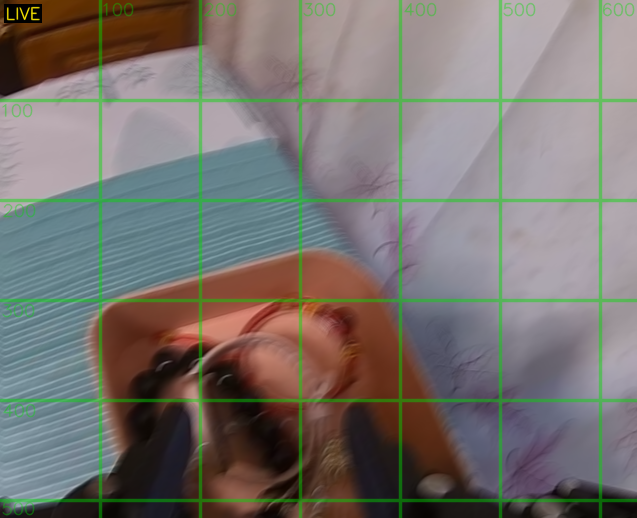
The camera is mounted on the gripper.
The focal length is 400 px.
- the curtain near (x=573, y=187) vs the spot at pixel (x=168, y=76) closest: The curtain near (x=573, y=187).
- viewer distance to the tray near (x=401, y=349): 176 millimetres.
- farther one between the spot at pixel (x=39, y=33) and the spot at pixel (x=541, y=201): The spot at pixel (x=39, y=33).
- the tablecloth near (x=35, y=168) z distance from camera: 227 millimetres.
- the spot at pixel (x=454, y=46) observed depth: 289 millimetres.
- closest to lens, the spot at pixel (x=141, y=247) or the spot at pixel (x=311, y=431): The spot at pixel (x=311, y=431).
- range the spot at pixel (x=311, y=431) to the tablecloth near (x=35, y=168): 253 millimetres.
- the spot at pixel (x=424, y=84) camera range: 349 millimetres.
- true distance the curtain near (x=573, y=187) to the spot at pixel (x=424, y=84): 194 millimetres.
